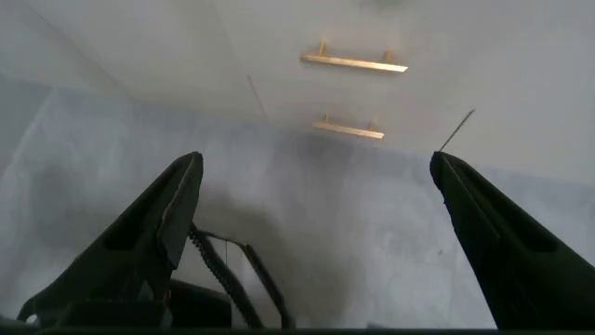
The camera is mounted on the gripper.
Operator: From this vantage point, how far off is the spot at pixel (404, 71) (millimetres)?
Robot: 400 millimetres.
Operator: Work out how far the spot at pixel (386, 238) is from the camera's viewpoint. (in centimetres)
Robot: 74.0 centimetres.
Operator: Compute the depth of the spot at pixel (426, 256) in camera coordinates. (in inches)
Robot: 28.2 inches.
